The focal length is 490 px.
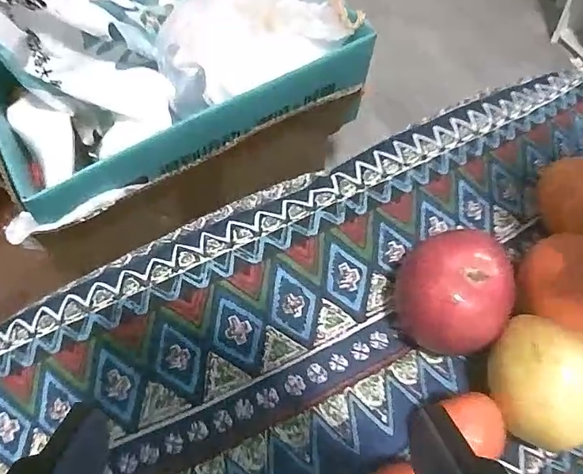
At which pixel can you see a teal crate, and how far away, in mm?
[179, 142], 374 mm

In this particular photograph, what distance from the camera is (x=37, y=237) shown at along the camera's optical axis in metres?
0.362

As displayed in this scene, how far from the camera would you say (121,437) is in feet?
0.753

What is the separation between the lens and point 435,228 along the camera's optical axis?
0.305 meters

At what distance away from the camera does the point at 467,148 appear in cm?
32.6

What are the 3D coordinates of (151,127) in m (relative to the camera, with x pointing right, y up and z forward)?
(-0.120, 0.096, 0.402)

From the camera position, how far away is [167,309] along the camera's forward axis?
258 millimetres

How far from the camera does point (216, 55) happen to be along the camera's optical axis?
409 mm

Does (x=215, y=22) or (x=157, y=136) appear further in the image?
(x=215, y=22)

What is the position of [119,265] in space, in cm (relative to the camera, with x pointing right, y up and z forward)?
(-10.2, -1.6, 27.5)

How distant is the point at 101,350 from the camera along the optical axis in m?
0.245

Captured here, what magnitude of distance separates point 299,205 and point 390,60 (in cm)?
76.9

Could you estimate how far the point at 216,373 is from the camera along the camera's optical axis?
0.254 metres

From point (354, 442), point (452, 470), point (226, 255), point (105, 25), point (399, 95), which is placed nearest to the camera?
point (452, 470)

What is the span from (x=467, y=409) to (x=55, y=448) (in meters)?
0.198

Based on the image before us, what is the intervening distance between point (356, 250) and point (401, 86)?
0.713 meters

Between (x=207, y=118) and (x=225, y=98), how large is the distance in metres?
0.038

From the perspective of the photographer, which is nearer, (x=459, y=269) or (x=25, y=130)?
(x=459, y=269)
